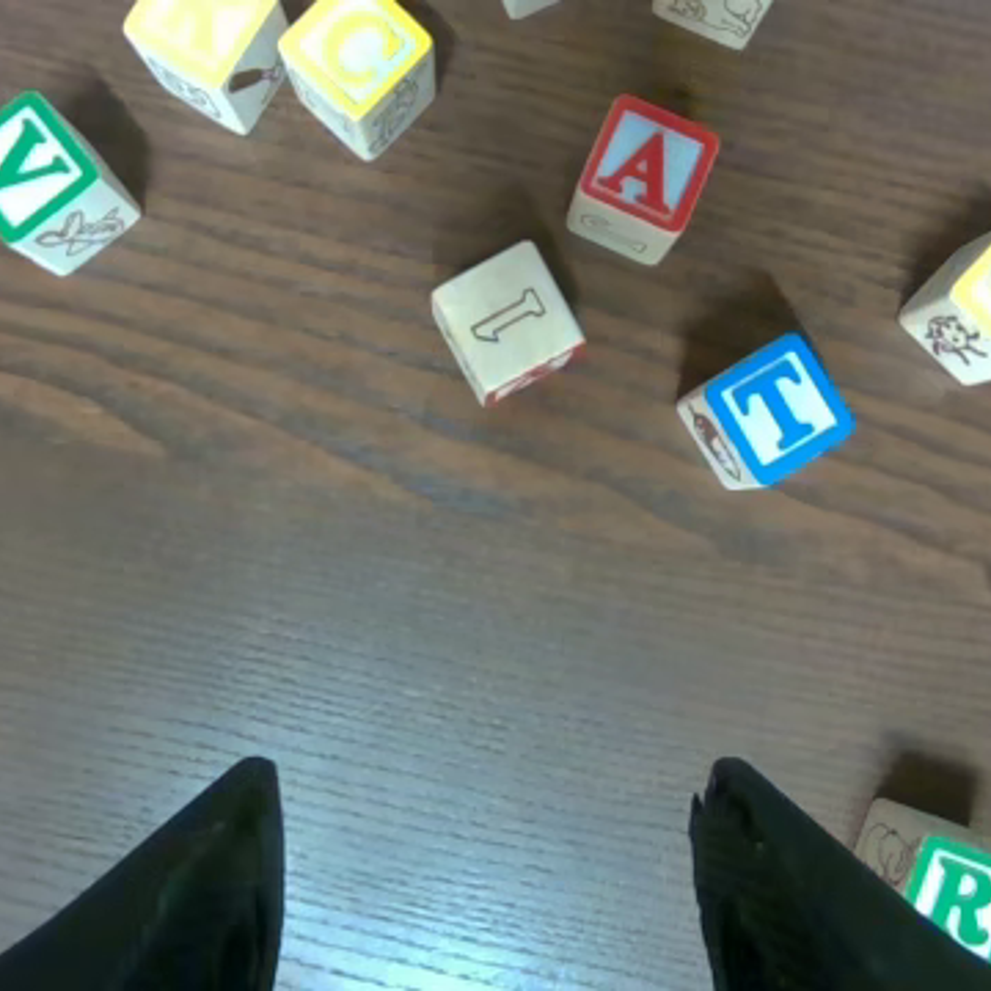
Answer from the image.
(1) Give me the width of the wooden cube at pixel (505, 315), please.
Solution: 3.1 centimeters
(2) Estimate the distance between the camera and the wooden cube at pixel (505, 315).
Solution: 22.6 centimeters
